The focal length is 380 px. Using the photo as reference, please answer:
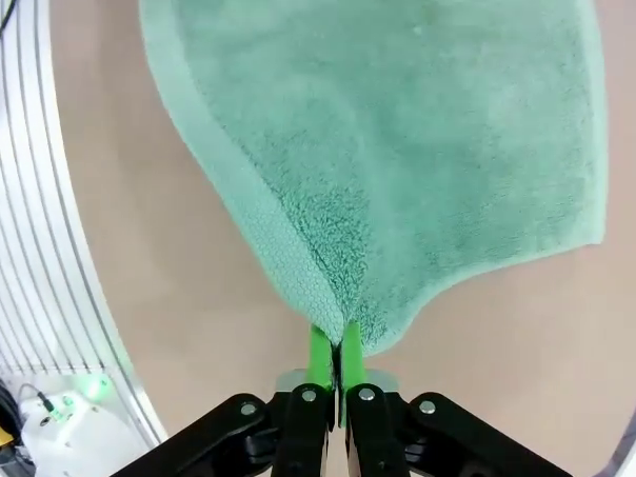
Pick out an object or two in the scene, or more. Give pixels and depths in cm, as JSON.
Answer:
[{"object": "towel", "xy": [393, 139], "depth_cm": 22.8}]

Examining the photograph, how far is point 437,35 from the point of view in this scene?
21.1 cm

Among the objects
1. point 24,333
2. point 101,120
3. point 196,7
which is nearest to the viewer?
point 196,7

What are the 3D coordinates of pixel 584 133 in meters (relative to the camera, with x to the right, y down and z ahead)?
(0.213, -0.086, 0.245)

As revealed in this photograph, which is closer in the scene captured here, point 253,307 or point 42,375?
point 253,307

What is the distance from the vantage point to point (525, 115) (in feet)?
0.775

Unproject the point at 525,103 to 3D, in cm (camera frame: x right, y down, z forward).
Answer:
(14.9, -9.8, 23.5)

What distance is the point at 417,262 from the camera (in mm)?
254

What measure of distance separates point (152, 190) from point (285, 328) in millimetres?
141

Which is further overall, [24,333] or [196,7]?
[24,333]

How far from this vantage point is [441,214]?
0.808 ft

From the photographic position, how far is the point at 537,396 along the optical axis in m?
0.329

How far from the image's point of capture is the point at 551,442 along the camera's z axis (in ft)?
1.183

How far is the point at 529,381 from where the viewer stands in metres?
0.320

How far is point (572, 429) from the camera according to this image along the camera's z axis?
35.7 cm

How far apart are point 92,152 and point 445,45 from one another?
249 mm

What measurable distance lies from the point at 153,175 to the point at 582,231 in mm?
342

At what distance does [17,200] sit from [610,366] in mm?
738
